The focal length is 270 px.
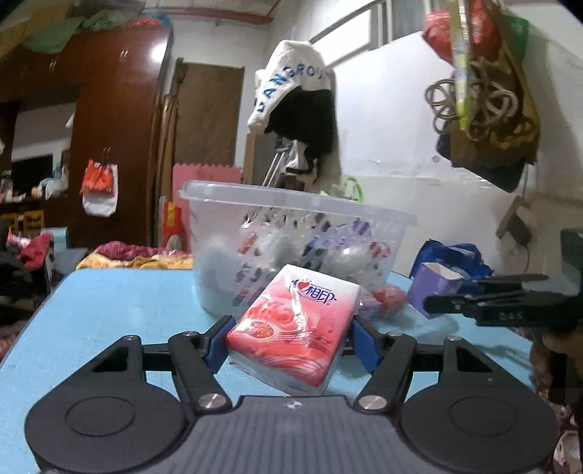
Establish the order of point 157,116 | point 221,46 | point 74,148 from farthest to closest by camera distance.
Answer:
1. point 221,46
2. point 157,116
3. point 74,148

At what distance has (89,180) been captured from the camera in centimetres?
173.7

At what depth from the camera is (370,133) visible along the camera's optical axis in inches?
44.27

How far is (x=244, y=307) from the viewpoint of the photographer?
0.27 metres

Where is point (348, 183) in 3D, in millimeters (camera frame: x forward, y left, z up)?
(1265, -273, 369)

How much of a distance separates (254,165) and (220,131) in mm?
528

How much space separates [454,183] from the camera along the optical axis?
29.87 inches

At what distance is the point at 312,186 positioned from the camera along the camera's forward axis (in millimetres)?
1613

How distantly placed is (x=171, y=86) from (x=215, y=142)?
2.736 feet

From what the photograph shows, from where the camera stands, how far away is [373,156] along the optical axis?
1.13 metres

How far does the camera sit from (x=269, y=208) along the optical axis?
24.0 centimetres

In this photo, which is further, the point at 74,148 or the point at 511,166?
the point at 74,148

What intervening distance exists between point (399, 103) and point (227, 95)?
7.350ft

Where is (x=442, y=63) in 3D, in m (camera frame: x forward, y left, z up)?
(0.693, -0.558, 0.724)

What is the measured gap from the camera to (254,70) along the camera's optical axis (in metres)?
2.52

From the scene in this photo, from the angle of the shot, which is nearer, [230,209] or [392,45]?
[230,209]

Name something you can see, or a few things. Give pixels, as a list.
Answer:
- clear plastic basket [291,204]
- red tissue pack [291,333]

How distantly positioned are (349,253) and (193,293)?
0.19m
